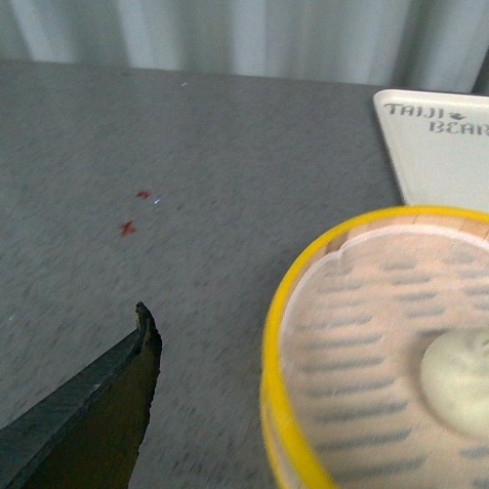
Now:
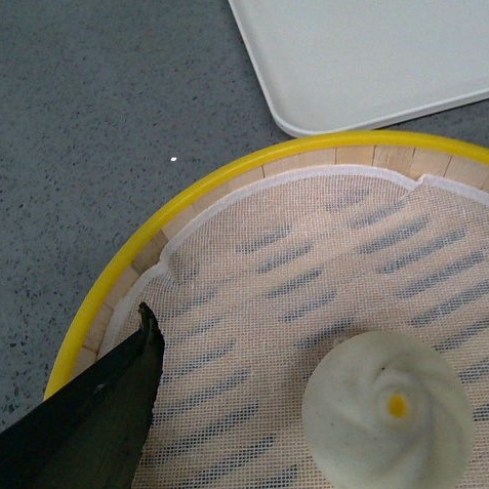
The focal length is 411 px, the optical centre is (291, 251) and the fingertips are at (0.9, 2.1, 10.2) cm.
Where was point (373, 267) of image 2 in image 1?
[472, 303]
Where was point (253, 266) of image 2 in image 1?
[389, 278]
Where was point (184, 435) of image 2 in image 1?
[331, 362]
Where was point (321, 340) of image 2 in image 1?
[432, 334]
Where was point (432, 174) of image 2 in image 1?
out of view
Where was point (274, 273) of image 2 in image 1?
[402, 287]
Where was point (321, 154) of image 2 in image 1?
[454, 220]
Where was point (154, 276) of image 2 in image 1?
[332, 258]
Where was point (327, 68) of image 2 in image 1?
[445, 181]
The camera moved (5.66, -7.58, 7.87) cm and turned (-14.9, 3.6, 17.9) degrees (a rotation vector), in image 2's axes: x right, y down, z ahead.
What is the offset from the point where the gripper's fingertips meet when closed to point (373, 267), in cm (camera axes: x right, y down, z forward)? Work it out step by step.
Same point in image 1: (472, 303)
Lens distortion: small
Without the rotation = (472, 303) rotated by (14.9, -3.6, -17.9) degrees = (436, 143)
Parallax in y = 143 - 267 = -124 px
Pixels from centre = 143 - 251 = -108 px
Depth = (focal length * move down - pixels from centre * move ahead) / parallax = (411 * (-7.58) - (-108) * 7.87) / (-124) = (-3115.38 - (-849.96)) / (-124) = -2265.42 / (-124) = 18.3 cm
Right of the camera = (x - centre x) * depth / focal length = (373 - 291) * 18.3 / 411 = 3.7 cm
Down from the camera = (y - centre y) * depth / focal length = (267 - 251) * 18.3 / 411 = 0.7 cm
From the fingertips = (right, down, depth) - fingertips = (3.7, 0.7, 18.3) - (0.9, 2.1, 10.2) = (2.8, -1.4, 8.1) cm
If I closed now, would that point be between the fingertips? no
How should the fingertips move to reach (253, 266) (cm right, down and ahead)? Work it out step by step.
Same point in image 1: (389, 278)
Lens distortion: small
Without the rotation = (389, 278) rotated by (14.9, -3.6, -17.9) degrees = (351, 144)
Parallax in y = 144 - 266 = -122 px
Pixels from centre = 144 - 251 = -107 px
Depth = (focal length * move down - pixels from centre * move ahead) / parallax = (411 * (-7.58) - (-107) * 7.87) / (-122) = (-3115.38 - (-842.09)) / (-122) = -2273.29 / (-122) = 18.6 cm
Right of the camera = (x - centre x) * depth / focal length = (253 - 291) * 18.6 / 411 = -1.7 cm
Down from the camera = (y - centre y) * depth / focal length = (266 - 251) * 18.6 / 411 = 0.7 cm
From the fingertips = (right, down, depth) - fingertips = (-1.7, 0.7, 18.6) - (0.9, 2.1, 10.2) = (-2.6, -1.4, 8.4) cm
If I closed now, would that point be between the fingertips? no
